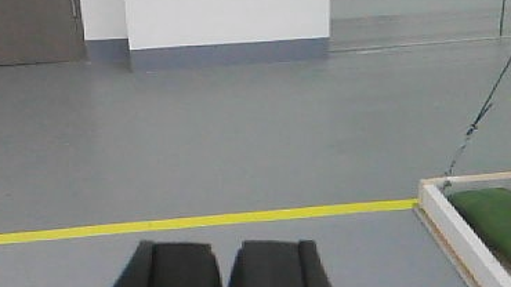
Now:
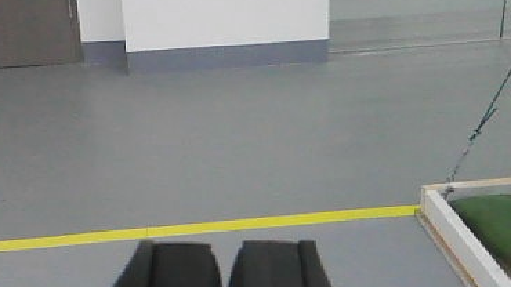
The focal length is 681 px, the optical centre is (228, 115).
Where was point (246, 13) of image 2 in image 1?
[247, 11]
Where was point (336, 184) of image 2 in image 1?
[335, 178]
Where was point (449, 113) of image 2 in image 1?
[448, 110]
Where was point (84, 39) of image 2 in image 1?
[88, 37]
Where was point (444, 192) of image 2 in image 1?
[441, 186]
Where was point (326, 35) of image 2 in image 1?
[327, 33]
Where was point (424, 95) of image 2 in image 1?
[423, 93]
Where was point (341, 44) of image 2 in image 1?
[342, 43]
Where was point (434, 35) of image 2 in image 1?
[434, 33]
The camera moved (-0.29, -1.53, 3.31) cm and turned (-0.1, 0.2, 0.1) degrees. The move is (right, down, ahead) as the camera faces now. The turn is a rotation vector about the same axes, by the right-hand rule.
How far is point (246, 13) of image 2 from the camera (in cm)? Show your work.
Match in image 1: (247, 11)
Lens distortion: small
With the camera's turn undone = (247, 11) rotated by (0.1, -0.2, -0.1) degrees = (244, 10)
Parallax in y = 10 - 13 = -3 px, too small to triangulate
Depth by eye ~ 311.5 cm
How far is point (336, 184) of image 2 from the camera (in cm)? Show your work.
Match in image 1: (335, 178)
Lens distortion: small
With the camera's turn undone = (335, 178) rotated by (0.1, -0.2, -0.1) degrees = (333, 177)
Parallax in y = 177 - 184 = -7 px, too small to triangulate
Depth by eye ~ 207.2 cm
